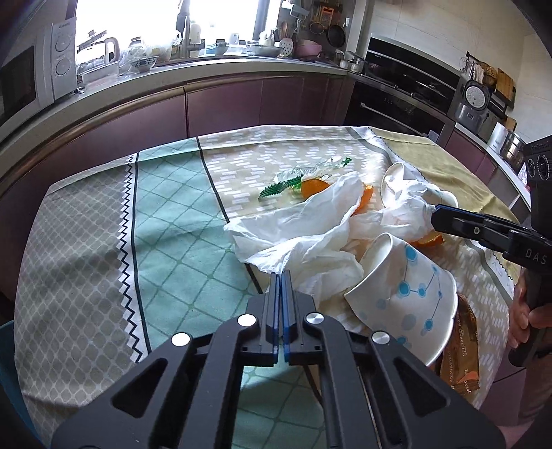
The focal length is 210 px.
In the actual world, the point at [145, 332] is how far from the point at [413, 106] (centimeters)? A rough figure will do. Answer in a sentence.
In the real scene, the point at [145, 332] and the point at [413, 106] are separated by 177 cm, point to point.

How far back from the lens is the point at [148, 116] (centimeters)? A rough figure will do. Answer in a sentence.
From where the picture was taken, the point at [148, 116] is about 39 cm away.

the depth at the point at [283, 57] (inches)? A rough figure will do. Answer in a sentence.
The z-distance from the camera to the point at [283, 57] is 48 in.

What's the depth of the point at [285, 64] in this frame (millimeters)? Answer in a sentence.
Seen from the camera, the point at [285, 64] lies at a depth of 704 mm.

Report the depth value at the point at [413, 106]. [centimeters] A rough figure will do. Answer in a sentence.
In this image, the depth of the point at [413, 106] is roughly 116 cm.

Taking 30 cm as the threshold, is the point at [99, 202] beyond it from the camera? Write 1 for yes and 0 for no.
0

